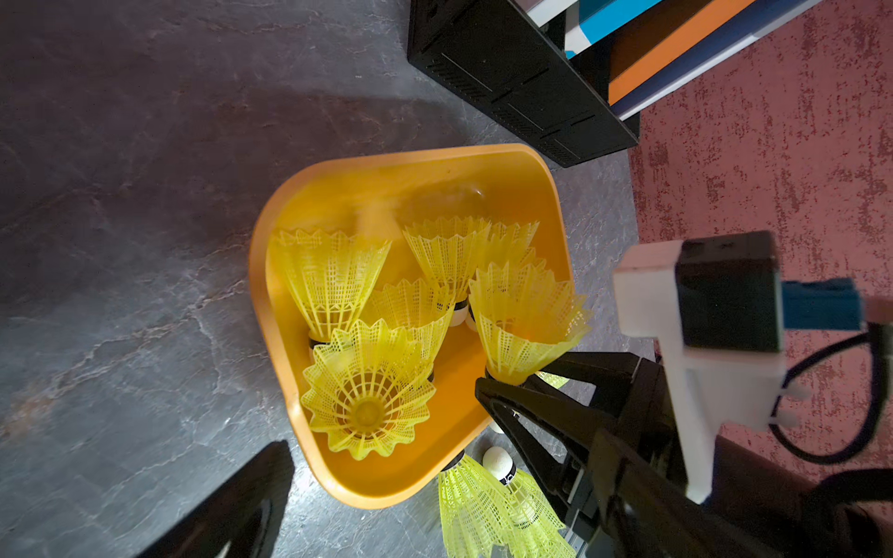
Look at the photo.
Is the neon yellow-green shuttlecock seen at x=370, y=392 right of the gripper or left of it?
[A] right
[B] left
Answer: [B] left
Along the line the hand is pointing, how far ahead of the fingertips does the neon yellow-green shuttlecock seen at x=370, y=392 lie?
[A] 7 cm
[B] 12 cm
[C] 32 cm
[D] 19 cm
Answer: [A] 7 cm
